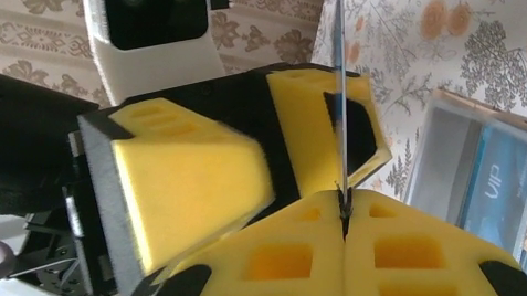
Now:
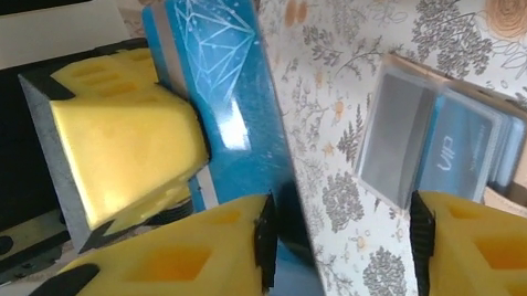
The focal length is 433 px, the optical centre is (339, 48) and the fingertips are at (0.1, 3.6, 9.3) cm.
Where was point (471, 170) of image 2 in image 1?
[518, 197]
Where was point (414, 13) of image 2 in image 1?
[463, 51]
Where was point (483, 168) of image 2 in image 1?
out of view
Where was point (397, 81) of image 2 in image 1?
[445, 114]
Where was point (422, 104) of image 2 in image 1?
[470, 135]
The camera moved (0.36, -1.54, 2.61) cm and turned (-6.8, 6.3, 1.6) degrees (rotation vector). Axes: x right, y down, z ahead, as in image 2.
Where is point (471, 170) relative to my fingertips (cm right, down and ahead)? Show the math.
Same point in image 1: (518, 197)
Lens distortion: small
Without the rotation = (518, 197) rotated by (6.8, -6.3, -1.6) degrees = (463, 133)
Disparity in y = 133 − 170 = -37 px
Pixels from centre = 133 − 48 = 85 px
Depth = (focal length × move down − pixels from centre × move ahead) ÷ disparity = (433 × (-1.54) − 85 × 2.61) ÷ (-37) = (-666.82 − 221.85) ÷ (-37) = -888.67 ÷ (-37) = 24.0 cm
Right of the camera = (x − centre x) × depth ÷ focal length = (471 − 339) × 24.0 ÷ 433 = 7.3 cm
Down from the camera = (y − centre y) × depth ÷ focal length = (170 − 48) × 24.0 ÷ 433 = 6.8 cm
Offset = (right, down, depth) − fingertips = (7.3, 6.8, 24.0) − (0.1, 3.6, 9.3) = (7.2, 3.2, 14.7) cm
If I closed now, would that point be between the fingertips? no
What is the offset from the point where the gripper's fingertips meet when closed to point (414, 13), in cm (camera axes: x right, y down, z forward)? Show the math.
Same point in image 1: (463, 51)
Lens distortion: small
Without the rotation = (463, 51) rotated by (6.8, -6.3, -1.6) degrees = (413, -3)
Disparity in y = -3 − 13 = -16 px
Pixels from centre = -3 − 48 = -51 px
Depth = (focal length × move down − pixels from centre × move ahead) ÷ disparity = (433 × (-1.54) − (-51) × 2.61) ÷ (-16) = (-666.82 − (-133.11)) ÷ (-16) = -533.71 ÷ (-16) = 33.4 cm
Right of the camera = (x − centre x) × depth ÷ focal length = (414 − 339) × 33.4 ÷ 433 = 5.8 cm
Down from the camera = (y − centre y) × depth ÷ focal length = (13 − 48) × 33.4 ÷ 433 = -2.7 cm
Offset = (right, down, depth) − fingertips = (5.8, -2.7, 33.4) − (0.1, 3.6, 9.3) = (5.7, -6.3, 24.1) cm
If I closed now, would that point be between the fingertips? no
